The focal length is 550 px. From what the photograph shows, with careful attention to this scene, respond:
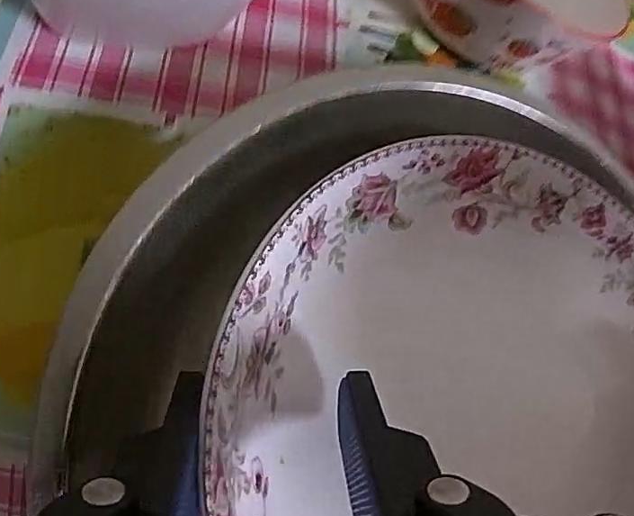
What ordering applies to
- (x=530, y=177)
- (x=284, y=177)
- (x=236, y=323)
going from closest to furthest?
(x=236, y=323) < (x=284, y=177) < (x=530, y=177)

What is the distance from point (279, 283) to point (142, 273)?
33mm

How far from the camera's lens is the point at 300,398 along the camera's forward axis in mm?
143

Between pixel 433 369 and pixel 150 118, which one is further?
pixel 150 118

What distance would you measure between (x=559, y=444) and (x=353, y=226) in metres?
0.107

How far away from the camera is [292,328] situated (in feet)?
0.473

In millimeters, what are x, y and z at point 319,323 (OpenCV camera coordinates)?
(1, 18, 151)

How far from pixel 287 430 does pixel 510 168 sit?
10.4 cm

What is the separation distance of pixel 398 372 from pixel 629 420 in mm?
97

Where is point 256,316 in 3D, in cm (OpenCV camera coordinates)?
(-1.4, 1.4, 12.8)

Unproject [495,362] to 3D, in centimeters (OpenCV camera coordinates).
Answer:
(5.9, 3.4, 17.2)

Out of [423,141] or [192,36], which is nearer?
[423,141]

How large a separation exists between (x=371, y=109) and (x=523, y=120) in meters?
0.058

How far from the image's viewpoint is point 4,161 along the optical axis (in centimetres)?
16.3

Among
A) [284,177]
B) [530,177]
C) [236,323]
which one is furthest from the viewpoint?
[530,177]

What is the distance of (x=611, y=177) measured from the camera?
18.0 cm

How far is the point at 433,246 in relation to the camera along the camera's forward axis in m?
0.170

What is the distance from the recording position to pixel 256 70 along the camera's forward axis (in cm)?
20.6

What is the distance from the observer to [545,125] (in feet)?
0.577

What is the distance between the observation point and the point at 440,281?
0.557ft

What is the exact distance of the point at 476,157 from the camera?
0.532ft

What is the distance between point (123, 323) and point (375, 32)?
0.581 ft
